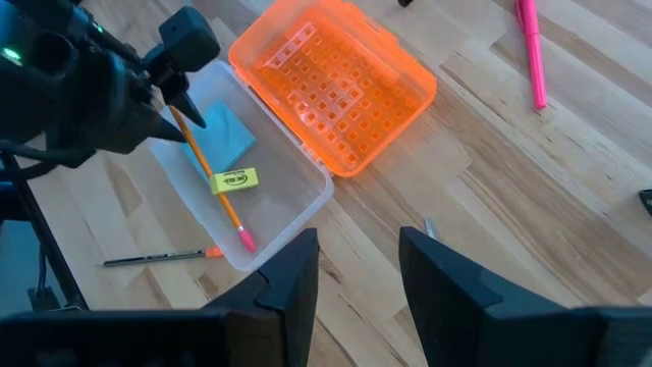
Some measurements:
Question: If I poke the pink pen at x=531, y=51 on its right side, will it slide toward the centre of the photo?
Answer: yes

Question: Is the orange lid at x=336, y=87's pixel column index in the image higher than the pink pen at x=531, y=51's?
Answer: no

